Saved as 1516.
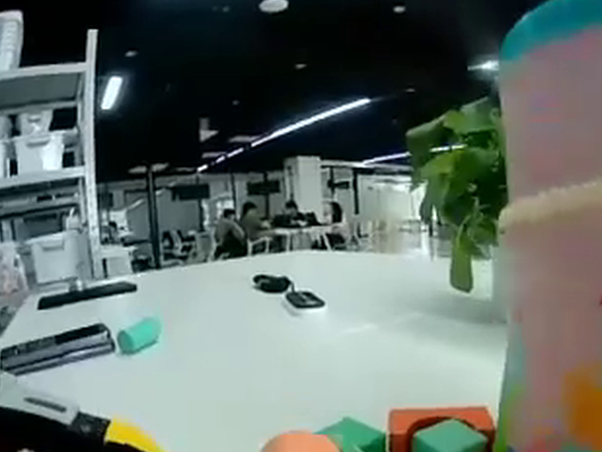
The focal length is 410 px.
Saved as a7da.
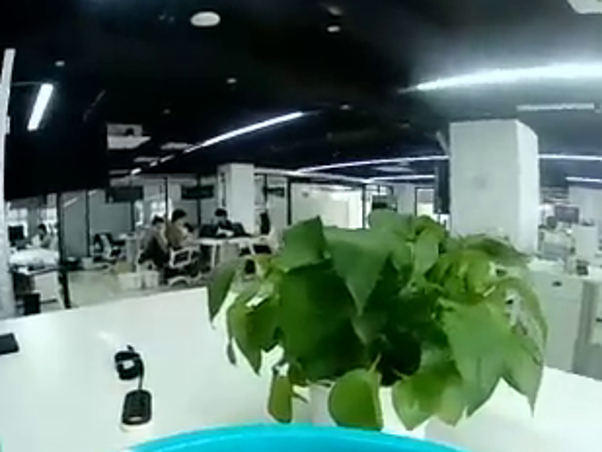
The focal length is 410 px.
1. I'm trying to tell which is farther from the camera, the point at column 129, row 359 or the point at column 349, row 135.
The point at column 349, row 135
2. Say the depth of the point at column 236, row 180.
6.00 m
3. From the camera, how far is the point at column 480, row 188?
5.33 m
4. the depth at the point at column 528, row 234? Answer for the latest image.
5.06 m
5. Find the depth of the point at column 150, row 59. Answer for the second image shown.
3.51 m
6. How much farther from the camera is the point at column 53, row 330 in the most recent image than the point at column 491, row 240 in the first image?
0.59 m
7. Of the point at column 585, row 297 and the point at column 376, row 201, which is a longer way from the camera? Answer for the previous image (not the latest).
The point at column 376, row 201
